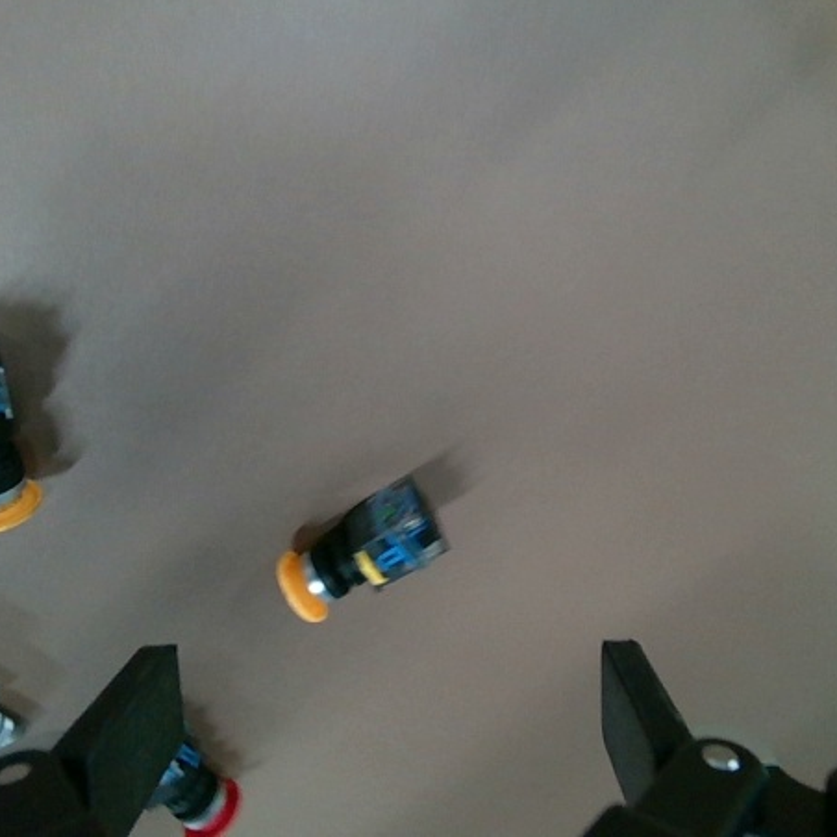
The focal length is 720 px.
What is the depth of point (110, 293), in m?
0.300
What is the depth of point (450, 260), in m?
0.320
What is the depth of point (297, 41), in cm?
27.0
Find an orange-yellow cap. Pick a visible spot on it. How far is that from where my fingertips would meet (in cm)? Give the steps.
Where the fingertips would meet: at (392, 656), depth: about 16.4 cm
Orange-yellow cap: at (306, 604), depth: about 35.1 cm
Forward = object depth - fingertip depth = 35.1 - 16.4 = 18.7 cm
Right of the fingertips: about -5.4 cm
Down from the fingertips: about 4.3 cm
Distance = sqrt(forward^2 + right^2 + down^2) = sqrt(18.7^2 + (-5.4)^2 + 4.3^2) = 19.9 cm
